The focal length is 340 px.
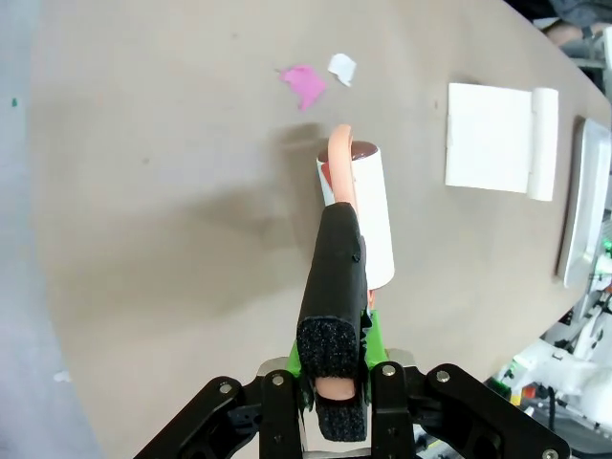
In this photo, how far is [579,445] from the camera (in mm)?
2631

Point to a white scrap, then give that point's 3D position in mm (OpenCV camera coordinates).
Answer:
(342, 68), at (22, -133, 233)

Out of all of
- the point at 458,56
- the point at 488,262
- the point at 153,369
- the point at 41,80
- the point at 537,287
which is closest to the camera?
the point at 41,80

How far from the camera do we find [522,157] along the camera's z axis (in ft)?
0.927

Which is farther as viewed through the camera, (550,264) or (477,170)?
(550,264)

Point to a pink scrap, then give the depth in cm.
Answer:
[304, 83], 22.2 cm

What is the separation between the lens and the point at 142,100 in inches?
6.77

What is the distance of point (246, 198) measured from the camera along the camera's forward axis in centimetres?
22.4

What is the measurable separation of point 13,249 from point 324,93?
0.232 meters

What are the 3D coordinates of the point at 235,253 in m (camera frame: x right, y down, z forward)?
(-0.053, 0.004, 0.231)

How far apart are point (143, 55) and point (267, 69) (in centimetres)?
8.1

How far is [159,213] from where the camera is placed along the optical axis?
0.644ft

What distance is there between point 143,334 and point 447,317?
0.335 metres

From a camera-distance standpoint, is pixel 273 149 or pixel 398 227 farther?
pixel 398 227

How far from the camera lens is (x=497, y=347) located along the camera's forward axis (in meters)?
0.522

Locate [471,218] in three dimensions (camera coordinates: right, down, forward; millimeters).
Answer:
(181, -33, 366)

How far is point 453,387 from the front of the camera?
0.092 m

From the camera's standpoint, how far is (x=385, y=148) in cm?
27.4

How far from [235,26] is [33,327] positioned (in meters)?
0.233
